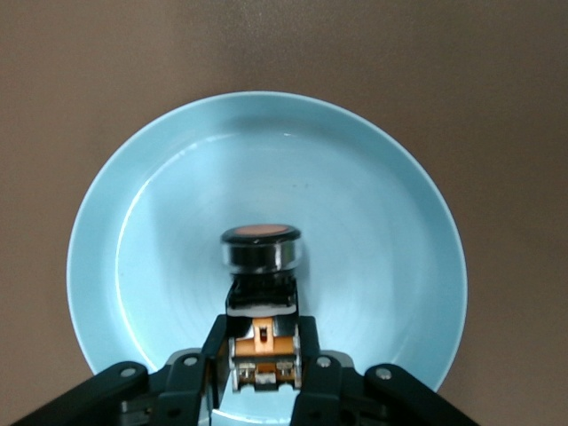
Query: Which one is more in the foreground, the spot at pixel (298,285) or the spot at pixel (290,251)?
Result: spot at pixel (290,251)
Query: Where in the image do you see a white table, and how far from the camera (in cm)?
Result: no white table in this image
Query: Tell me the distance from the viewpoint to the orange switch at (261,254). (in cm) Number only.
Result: 13.5
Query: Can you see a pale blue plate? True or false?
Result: true
